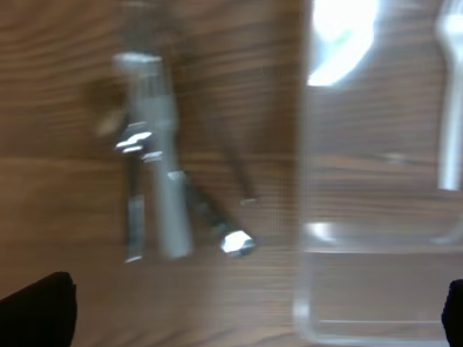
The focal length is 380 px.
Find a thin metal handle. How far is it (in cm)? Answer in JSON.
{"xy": [457, 90], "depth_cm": 30.7}
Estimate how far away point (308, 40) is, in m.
0.292
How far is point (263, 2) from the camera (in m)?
0.284
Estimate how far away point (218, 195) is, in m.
0.317
